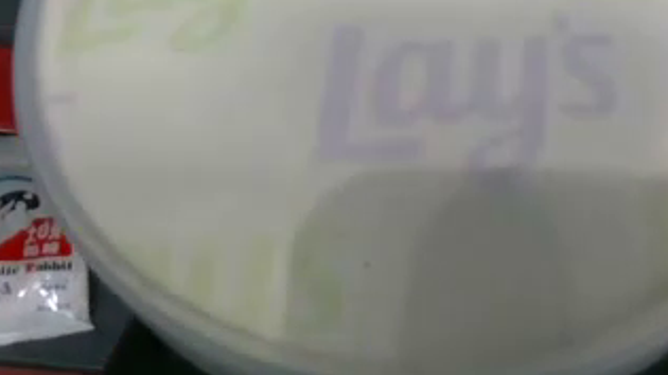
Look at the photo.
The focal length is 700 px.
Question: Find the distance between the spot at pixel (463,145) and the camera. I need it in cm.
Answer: Approximately 6.8cm.

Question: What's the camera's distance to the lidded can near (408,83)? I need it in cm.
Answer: 7.0cm or so.

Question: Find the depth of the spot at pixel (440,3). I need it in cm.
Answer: About 7.2cm.

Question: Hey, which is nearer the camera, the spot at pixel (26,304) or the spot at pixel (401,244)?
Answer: That would be the spot at pixel (401,244).

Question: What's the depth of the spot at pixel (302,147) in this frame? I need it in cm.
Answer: The camera is 6.8cm from the spot at pixel (302,147).

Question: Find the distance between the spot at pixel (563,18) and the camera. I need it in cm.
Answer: Close to 7.1cm.

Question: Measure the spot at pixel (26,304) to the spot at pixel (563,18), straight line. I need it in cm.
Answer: About 67.7cm, straight-line.

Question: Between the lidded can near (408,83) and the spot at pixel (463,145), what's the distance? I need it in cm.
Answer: It comes to 0.8cm.

